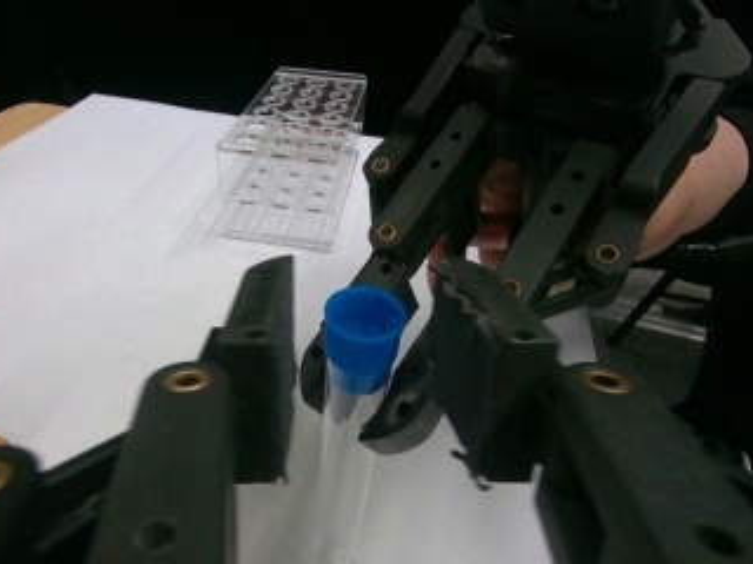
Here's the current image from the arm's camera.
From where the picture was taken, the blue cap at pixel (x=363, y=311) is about 0.107m away.
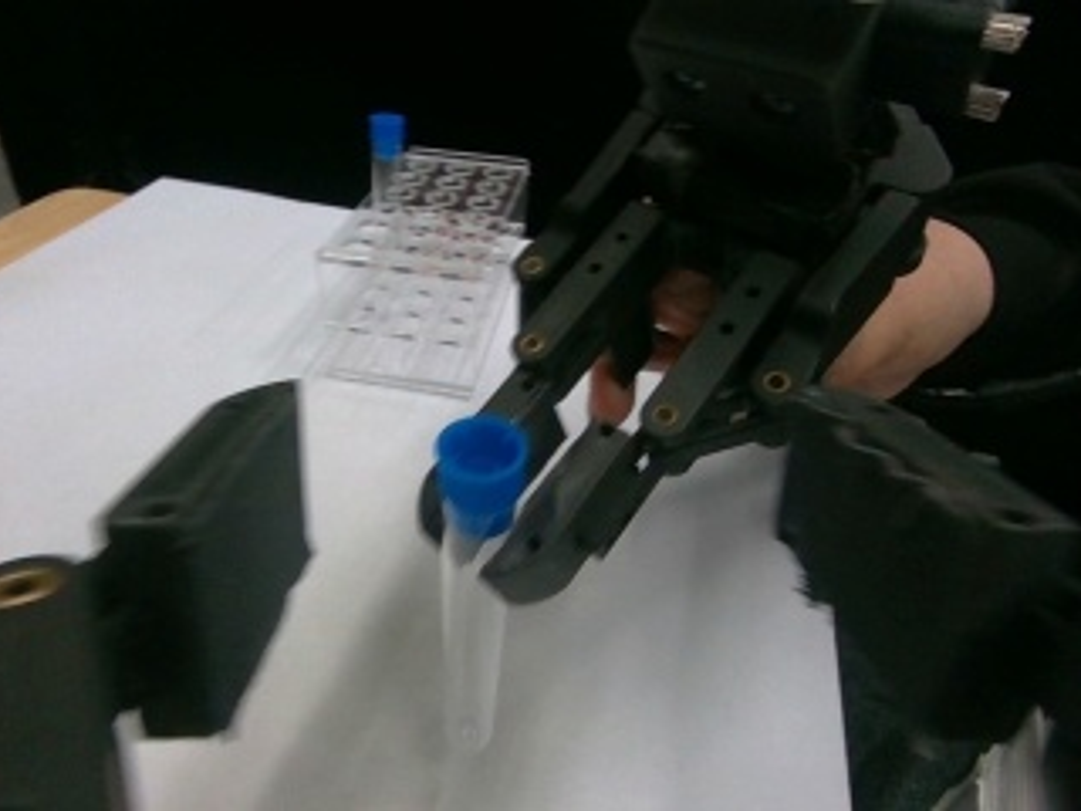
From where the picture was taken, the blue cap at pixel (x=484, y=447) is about 0.148m away.
